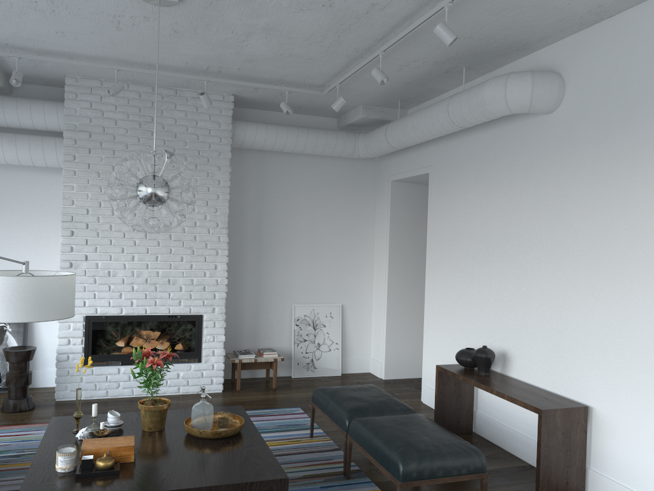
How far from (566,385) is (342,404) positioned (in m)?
1.63

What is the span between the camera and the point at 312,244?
7.05m

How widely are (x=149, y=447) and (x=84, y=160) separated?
11.0 feet

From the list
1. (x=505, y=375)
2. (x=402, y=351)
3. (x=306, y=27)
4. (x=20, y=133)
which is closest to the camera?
(x=306, y=27)

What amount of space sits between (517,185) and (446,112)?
2.89ft

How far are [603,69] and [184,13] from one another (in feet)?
9.53

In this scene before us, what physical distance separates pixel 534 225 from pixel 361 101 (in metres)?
2.63

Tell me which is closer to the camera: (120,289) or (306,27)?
(306,27)

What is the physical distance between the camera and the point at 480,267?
5105mm

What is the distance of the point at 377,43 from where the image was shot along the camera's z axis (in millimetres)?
4417

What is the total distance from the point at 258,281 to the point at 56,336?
2.28 meters

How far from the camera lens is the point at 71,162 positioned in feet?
18.4

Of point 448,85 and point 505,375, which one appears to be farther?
point 448,85

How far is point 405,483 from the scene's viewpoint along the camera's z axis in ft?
10.5

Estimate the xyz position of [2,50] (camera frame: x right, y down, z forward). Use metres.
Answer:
(-2.81, -1.69, 4.91)

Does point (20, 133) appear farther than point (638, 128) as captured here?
Yes

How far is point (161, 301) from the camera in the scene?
5.90 m

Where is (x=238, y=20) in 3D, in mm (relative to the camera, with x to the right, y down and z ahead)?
(-635, -1611, 4065)

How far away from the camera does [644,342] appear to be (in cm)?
346

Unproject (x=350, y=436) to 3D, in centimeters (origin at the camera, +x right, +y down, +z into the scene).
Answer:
(16, 133, 392)

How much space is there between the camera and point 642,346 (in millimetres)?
3474

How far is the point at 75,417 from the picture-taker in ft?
11.7

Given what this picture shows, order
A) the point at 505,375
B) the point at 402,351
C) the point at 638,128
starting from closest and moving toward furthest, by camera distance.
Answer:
the point at 638,128
the point at 505,375
the point at 402,351
